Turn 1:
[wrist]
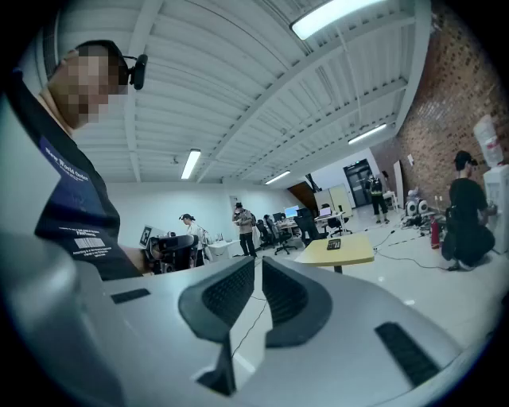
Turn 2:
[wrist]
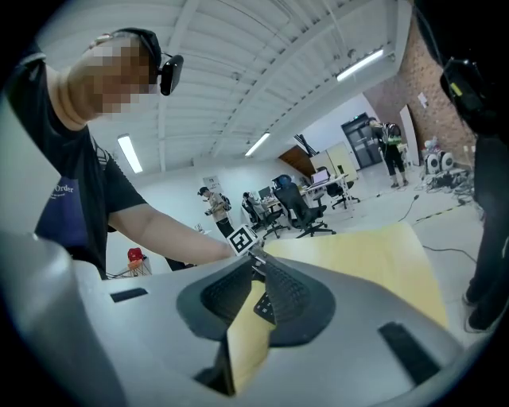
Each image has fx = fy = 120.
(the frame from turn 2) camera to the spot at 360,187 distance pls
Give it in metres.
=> 2.95 m
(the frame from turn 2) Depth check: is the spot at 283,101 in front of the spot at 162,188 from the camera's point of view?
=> yes
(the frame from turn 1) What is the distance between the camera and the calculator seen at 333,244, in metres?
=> 1.02 m
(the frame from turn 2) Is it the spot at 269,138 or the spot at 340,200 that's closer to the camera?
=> the spot at 340,200
